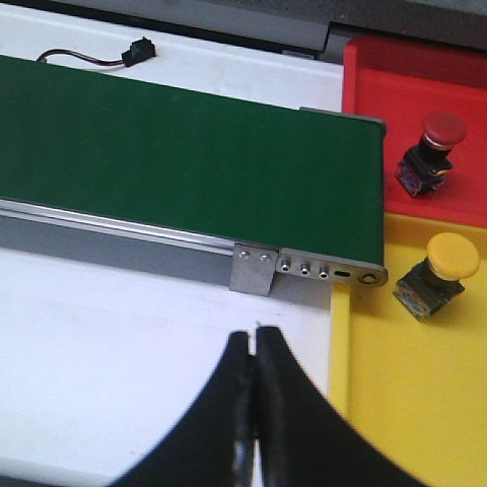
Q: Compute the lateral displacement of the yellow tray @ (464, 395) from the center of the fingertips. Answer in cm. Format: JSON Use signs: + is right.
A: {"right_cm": 15.6}
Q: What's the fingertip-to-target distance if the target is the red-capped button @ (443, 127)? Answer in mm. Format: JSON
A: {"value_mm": 378}
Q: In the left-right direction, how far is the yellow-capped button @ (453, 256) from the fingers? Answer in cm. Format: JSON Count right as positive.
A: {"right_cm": 14.1}
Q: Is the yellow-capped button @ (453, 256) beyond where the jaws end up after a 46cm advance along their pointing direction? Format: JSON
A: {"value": false}
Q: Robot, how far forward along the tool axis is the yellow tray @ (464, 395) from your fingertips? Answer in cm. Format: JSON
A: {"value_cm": 21.6}
